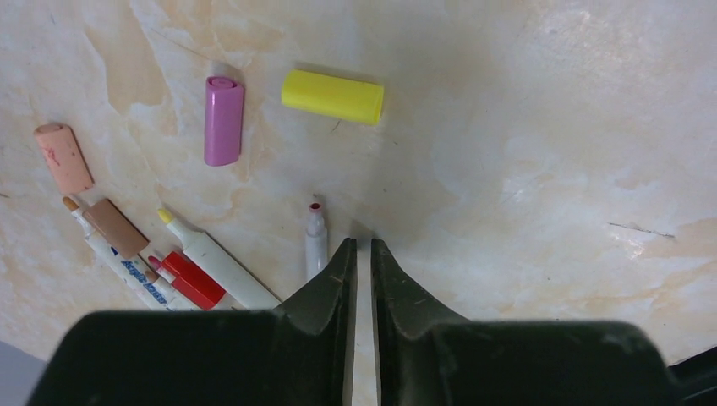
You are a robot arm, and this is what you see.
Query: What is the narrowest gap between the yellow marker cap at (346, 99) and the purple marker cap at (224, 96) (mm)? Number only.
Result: 18
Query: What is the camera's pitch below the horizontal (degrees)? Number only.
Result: 53
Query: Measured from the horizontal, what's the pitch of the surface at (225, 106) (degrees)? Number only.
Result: 47
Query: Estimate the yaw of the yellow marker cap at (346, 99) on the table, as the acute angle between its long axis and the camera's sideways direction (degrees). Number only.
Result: 7
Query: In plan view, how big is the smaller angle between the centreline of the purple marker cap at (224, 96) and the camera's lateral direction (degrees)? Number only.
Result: 78
